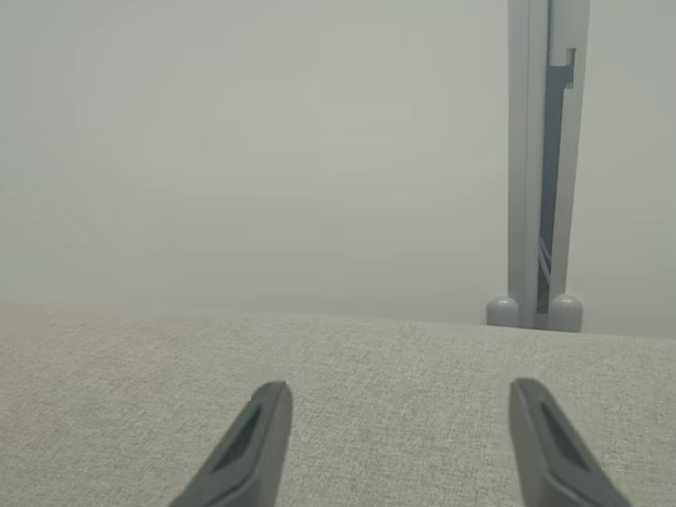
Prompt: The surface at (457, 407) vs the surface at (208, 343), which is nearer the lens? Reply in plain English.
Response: Weighing the surface at (457, 407) against the surface at (208, 343) for camera distance, the nearer is the surface at (457, 407).

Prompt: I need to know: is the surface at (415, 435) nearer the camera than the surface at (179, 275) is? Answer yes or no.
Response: Yes

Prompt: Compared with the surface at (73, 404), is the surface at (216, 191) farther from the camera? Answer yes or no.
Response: Yes

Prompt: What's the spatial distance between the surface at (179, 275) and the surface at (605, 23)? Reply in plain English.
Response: The distance from the surface at (179, 275) to the surface at (605, 23) is 61.8 centimetres.

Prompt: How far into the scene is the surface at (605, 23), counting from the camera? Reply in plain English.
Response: The z-distance from the camera to the surface at (605, 23) is 50.5 centimetres.

